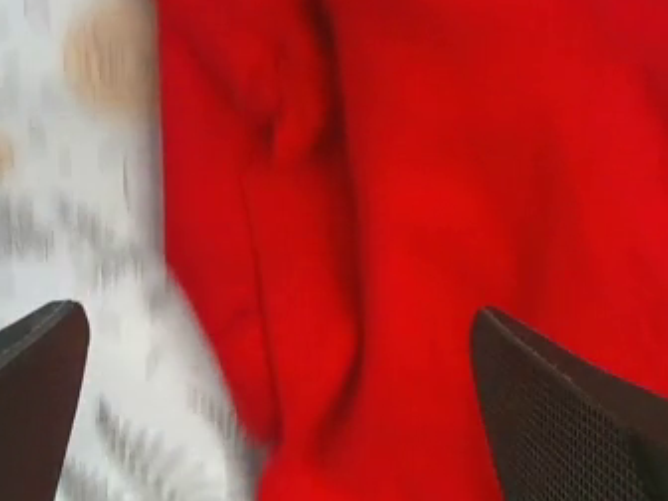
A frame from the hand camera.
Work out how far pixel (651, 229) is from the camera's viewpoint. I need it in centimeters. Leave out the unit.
22.5
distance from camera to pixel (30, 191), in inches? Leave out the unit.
9.0
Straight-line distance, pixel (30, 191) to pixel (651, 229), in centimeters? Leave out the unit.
18.0
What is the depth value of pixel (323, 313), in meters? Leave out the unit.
0.236
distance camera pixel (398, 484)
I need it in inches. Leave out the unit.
10.6
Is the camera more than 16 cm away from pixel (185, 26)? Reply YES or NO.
YES
